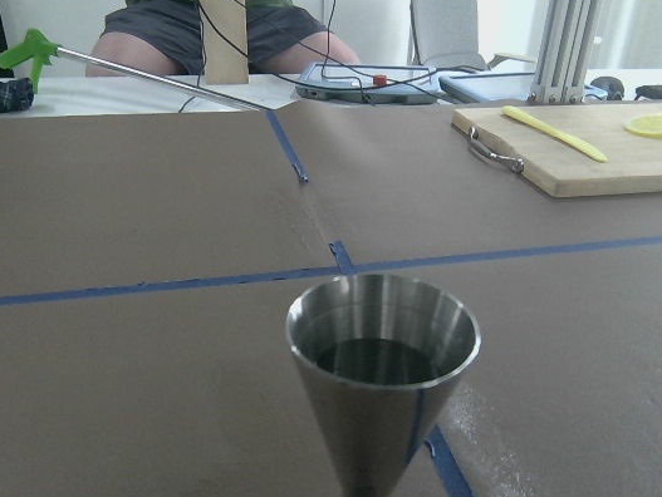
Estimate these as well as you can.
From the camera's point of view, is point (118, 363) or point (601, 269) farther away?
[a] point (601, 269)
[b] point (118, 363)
a
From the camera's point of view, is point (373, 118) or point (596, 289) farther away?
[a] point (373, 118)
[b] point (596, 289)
a
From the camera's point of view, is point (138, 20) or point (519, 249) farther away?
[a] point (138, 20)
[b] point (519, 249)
a
